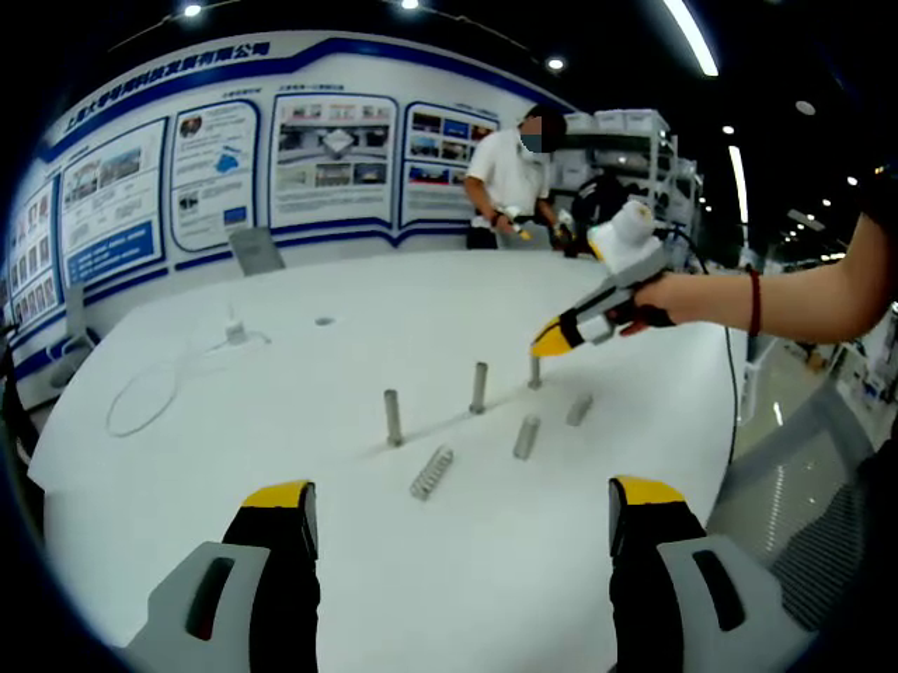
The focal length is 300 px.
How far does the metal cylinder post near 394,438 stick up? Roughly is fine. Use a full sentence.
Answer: As it sits, the metal cylinder post near 394,438 is 6cm tall.
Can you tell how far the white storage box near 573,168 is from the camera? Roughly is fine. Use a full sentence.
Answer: The z-distance from the camera to the white storage box near 573,168 is 232cm.
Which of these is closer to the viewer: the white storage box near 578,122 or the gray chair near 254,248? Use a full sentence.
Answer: Comparing the white storage box near 578,122 with the gray chair near 254,248, the nearer to the camera is the gray chair.
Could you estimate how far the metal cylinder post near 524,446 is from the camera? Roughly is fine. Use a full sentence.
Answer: The distance between the lens and the metal cylinder post near 524,446 is 26cm.
